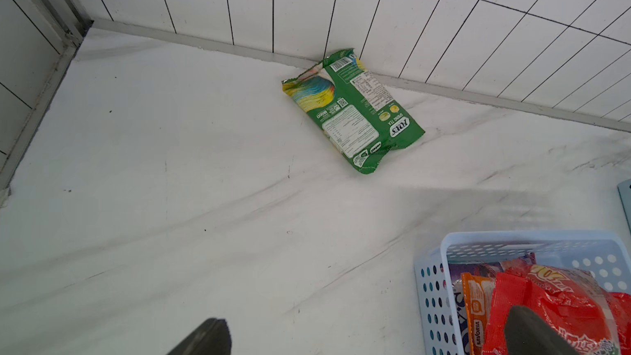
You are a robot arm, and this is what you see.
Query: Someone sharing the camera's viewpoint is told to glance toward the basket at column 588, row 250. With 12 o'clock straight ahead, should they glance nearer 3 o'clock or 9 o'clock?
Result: 3 o'clock
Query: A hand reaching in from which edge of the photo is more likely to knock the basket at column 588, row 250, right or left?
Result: right
